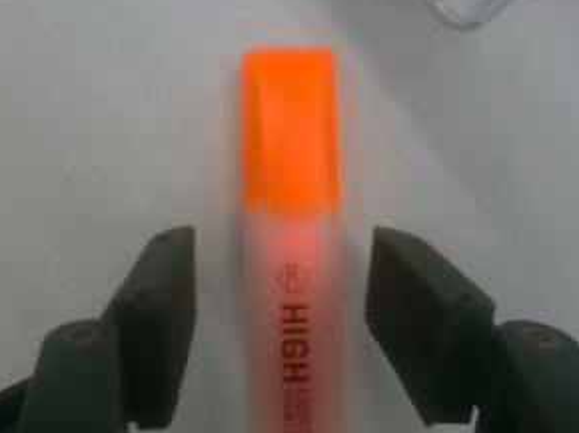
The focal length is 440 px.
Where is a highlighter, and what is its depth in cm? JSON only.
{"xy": [286, 238], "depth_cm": 10.5}
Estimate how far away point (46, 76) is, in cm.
12.1
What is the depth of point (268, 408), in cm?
10.6
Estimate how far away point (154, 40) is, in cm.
12.1
